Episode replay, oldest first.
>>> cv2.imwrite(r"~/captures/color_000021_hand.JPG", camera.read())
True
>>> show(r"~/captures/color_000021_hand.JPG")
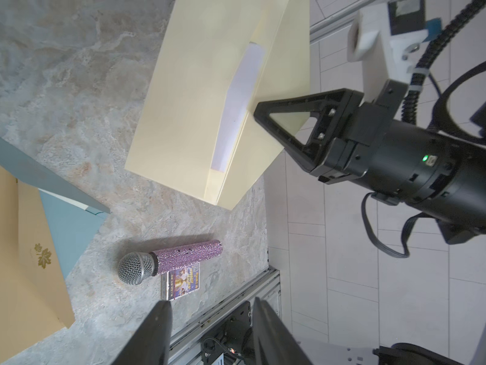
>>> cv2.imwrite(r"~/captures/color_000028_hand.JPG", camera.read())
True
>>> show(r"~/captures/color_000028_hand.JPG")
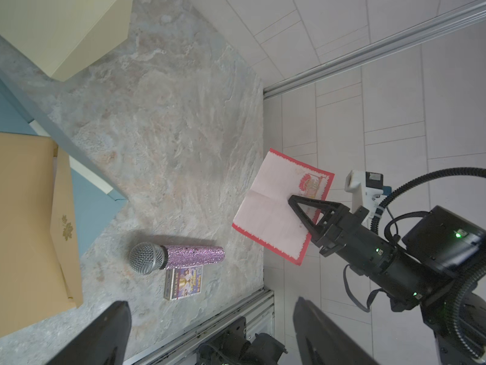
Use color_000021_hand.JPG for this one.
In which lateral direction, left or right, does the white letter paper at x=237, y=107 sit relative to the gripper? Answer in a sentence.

Compared with the jaws, the white letter paper at x=237, y=107 is off to the right.

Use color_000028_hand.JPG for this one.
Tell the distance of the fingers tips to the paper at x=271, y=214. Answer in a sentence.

The gap between the jaw tips and the paper at x=271, y=214 is about 30.4 centimeters.

